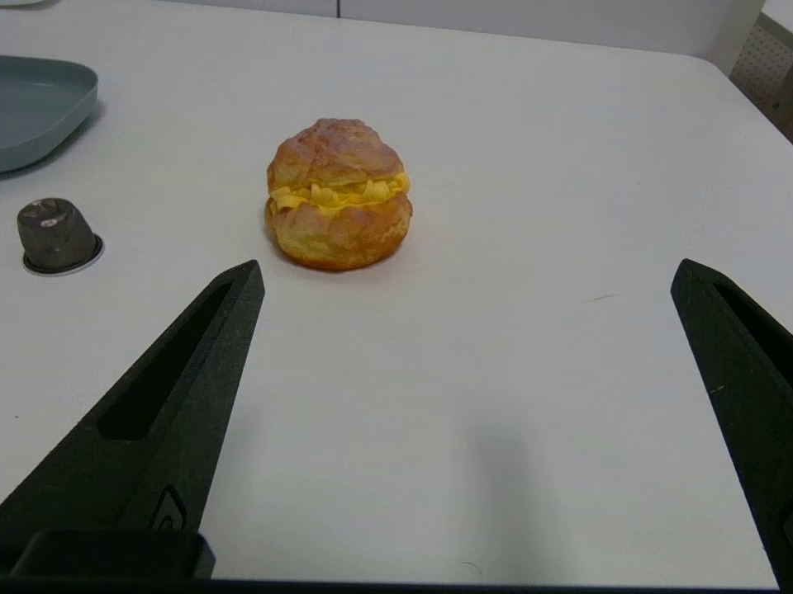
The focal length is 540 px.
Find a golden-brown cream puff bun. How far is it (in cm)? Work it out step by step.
Position in the image: (336, 207)
Edge pixels: (338, 120), (338, 270)
Apparent size = 270 - 120 = 150 px
True size: about 7.4 cm
Depth = focal length * true size / apparent size = 540 * 7.4 / 150 = 26.6 cm
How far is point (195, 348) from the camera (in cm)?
9.2
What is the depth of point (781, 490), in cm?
7.8
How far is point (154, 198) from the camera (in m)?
0.31
